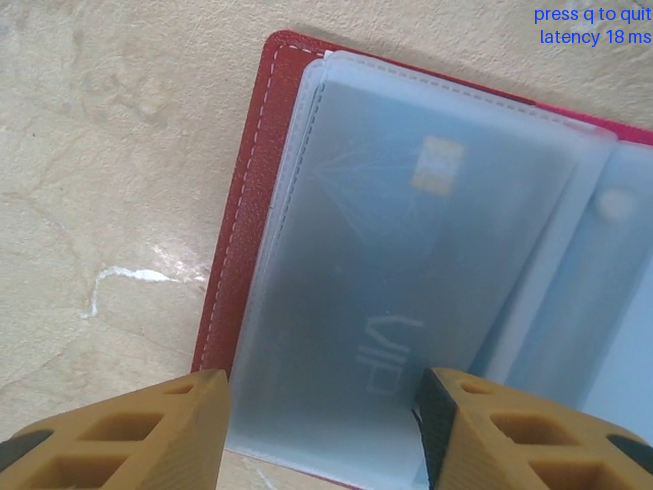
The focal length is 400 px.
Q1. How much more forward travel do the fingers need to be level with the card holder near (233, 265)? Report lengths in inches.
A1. 0.7

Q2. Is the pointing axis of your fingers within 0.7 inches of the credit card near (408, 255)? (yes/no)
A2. no

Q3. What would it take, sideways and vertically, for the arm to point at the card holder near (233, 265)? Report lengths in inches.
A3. 0.9 left, 0.9 up

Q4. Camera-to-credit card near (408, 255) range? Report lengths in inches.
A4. 3.4

